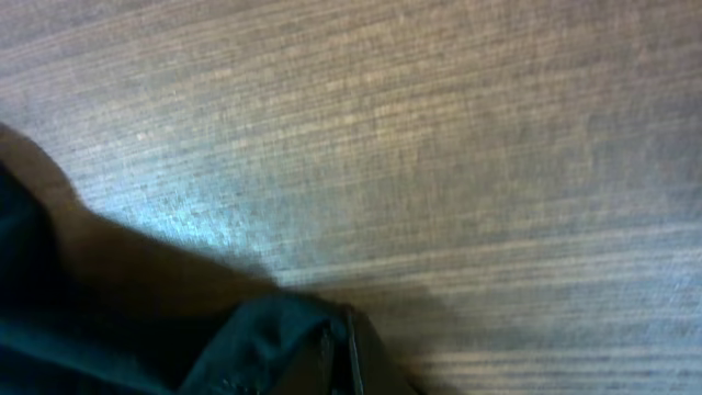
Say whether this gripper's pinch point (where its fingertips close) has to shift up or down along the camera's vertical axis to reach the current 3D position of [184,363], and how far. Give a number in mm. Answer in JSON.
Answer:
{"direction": "down", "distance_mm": 18}

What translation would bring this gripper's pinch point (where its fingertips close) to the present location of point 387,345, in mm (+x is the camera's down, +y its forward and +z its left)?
(6, 2, -11)

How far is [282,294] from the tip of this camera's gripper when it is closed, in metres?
0.02

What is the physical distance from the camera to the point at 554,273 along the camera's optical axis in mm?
89

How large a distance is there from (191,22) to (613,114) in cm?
13.7

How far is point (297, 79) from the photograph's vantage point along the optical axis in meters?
0.11

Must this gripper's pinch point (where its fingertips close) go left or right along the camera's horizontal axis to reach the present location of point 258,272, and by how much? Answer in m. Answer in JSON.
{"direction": "left", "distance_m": 0.027}

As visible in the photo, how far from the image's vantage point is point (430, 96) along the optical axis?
10.3cm

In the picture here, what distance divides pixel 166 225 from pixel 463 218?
9.5cm

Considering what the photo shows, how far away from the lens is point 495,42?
0.330 ft

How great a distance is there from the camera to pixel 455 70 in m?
0.10

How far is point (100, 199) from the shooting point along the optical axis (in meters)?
0.13

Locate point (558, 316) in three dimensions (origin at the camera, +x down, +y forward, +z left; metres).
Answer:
(0.030, 0.087, -0.052)

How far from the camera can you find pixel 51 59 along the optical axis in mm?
144

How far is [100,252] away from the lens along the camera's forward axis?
124 mm

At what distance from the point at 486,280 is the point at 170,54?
0.427 feet

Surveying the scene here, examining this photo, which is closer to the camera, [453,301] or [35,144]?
[453,301]

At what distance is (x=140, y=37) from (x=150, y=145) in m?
0.04

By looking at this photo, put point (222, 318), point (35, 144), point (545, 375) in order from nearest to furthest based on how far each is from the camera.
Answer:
point (545, 375) → point (222, 318) → point (35, 144)

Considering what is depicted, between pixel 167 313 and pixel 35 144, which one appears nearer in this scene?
pixel 167 313

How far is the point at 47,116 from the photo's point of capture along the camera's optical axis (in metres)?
0.14

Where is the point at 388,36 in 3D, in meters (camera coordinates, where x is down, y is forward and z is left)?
(-0.049, 0.109, -0.013)

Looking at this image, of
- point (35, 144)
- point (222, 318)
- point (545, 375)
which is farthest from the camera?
point (35, 144)

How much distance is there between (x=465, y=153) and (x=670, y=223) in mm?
50

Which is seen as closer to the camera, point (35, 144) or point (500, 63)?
point (500, 63)

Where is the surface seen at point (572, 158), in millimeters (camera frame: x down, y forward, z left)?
(-10, 91, -58)

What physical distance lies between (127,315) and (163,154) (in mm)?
56
